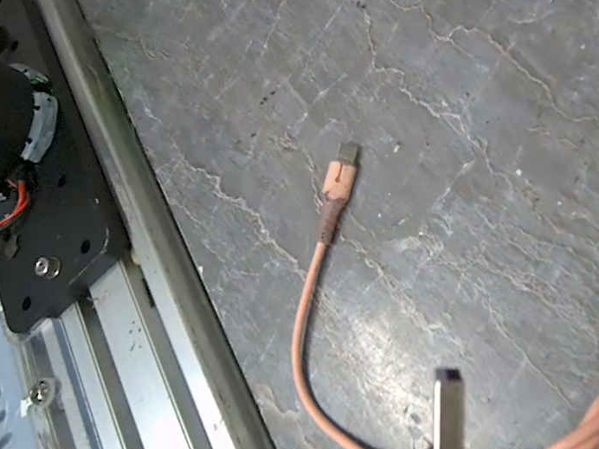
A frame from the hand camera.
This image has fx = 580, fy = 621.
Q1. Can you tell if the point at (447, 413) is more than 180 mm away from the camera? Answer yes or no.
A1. no

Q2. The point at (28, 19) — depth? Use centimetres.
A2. about 37.3 cm

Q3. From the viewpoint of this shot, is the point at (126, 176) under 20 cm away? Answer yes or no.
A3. no

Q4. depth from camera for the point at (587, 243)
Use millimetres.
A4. about 179 mm

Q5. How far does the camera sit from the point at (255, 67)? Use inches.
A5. about 11.1 in

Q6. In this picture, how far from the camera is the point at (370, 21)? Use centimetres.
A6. about 25.2 cm

